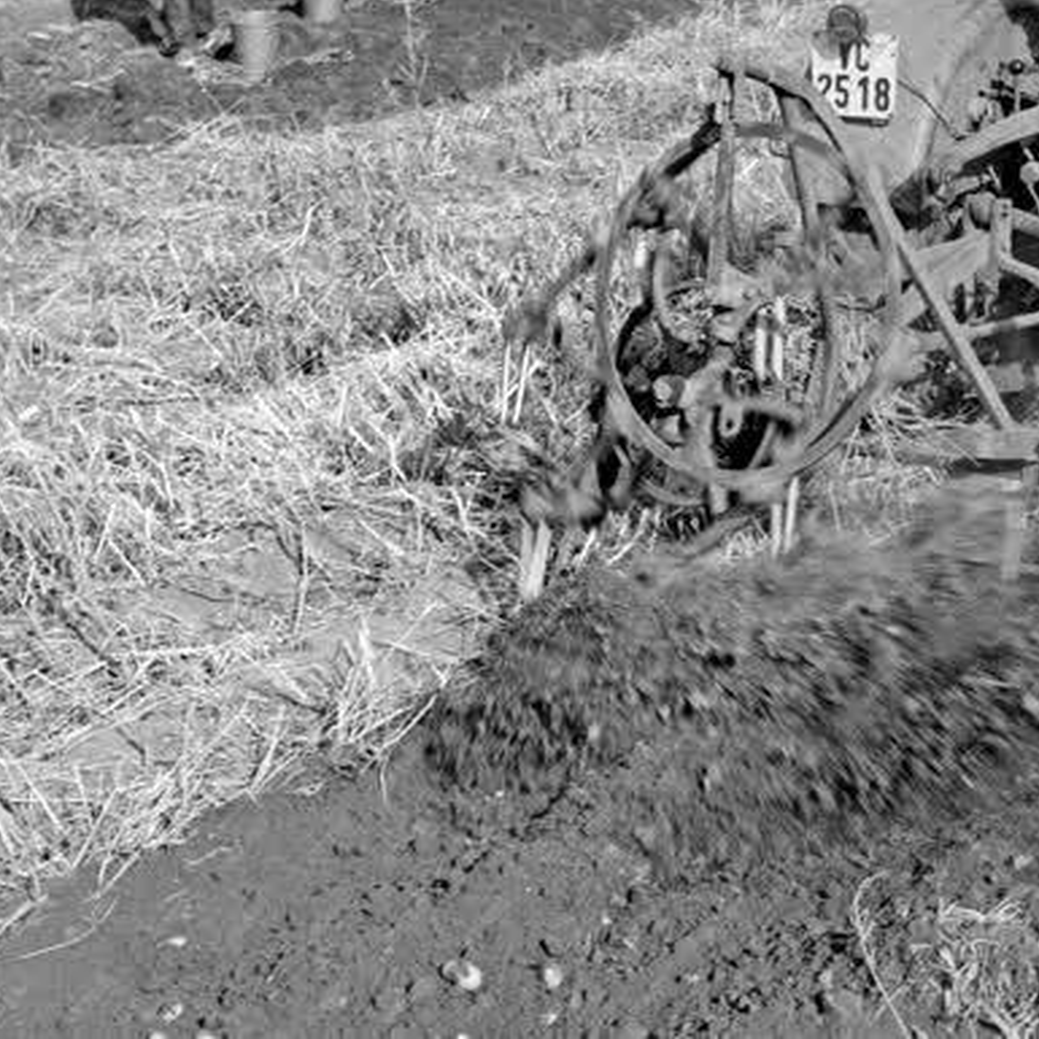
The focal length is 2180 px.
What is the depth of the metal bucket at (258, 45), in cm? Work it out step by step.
Endpoints: (255, 9), (255, 81)
Real size ≈ 34.2 cm
Size in the image = 81 - 9 = 72 px
Depth = focal length × real size / size in the image = 2180 × 34.2 / 72 = 1035.5 cm
